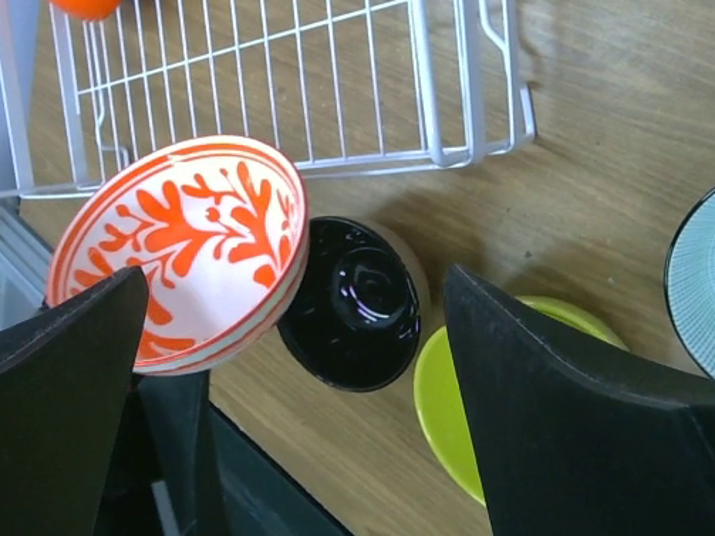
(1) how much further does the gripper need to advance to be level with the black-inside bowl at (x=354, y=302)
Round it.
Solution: I'd say 12 cm.
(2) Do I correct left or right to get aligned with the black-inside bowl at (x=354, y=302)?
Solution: The black-inside bowl at (x=354, y=302)? right.
